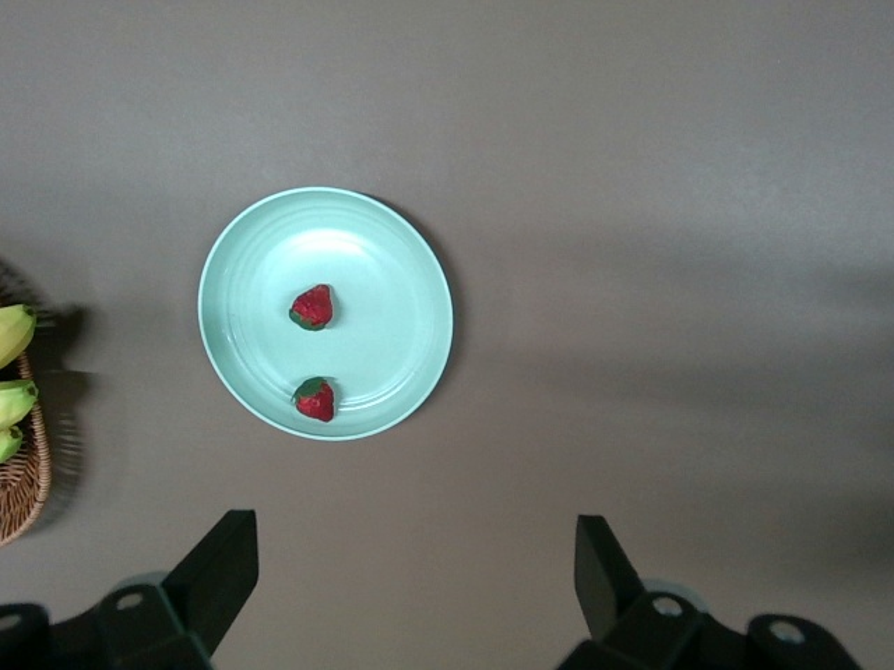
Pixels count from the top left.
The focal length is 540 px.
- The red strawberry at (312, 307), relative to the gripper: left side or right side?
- Easy: left.
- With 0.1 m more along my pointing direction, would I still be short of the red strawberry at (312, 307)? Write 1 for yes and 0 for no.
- 1
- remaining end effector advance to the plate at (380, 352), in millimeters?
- 279 mm in the pointing direction.
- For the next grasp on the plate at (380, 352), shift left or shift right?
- Going by the photo, left.
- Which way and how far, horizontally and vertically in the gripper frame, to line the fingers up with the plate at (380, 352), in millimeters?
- The gripper should go 47 mm to the left and 29 mm up.
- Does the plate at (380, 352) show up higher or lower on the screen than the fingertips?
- In the 2D image, the plate at (380, 352) appears higher than the fingertips.
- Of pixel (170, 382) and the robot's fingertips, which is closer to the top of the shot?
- Pixel (170, 382) is nearer the top of the shot than the robot's fingertips.
